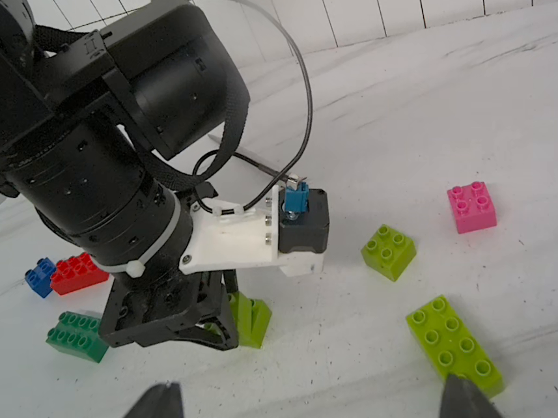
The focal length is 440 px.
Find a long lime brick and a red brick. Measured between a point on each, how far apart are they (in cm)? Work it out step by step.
Long lime brick: pixel (452, 344), depth: about 29.2 cm
Red brick: pixel (79, 272), depth: about 48.3 cm
Gap across the image: about 35.0 cm
Depth gap = 48.3 - 29.2 = 19.1 cm
Total distance = sqrt(gap across the image^2 + depth gap^2) = sqrt(35.0^2 + 19.1^2) = 39.9 cm
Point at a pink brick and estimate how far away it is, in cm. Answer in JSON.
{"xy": [472, 207], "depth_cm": 36.2}
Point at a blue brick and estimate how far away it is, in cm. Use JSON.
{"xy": [39, 276], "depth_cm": 50.1}
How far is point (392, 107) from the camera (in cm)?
52.4
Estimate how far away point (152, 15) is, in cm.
23.2
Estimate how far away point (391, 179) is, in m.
0.444
